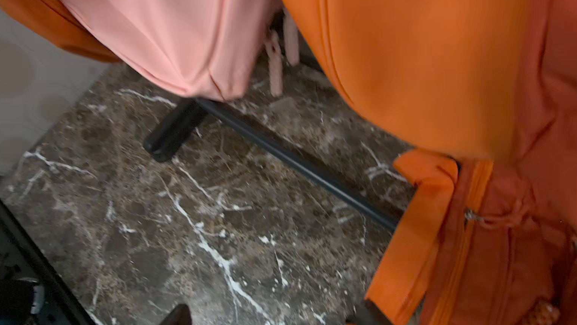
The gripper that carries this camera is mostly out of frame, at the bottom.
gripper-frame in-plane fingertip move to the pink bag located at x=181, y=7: left 77 millimetres / up 107 millimetres
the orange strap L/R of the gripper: right
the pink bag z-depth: 203 millimetres
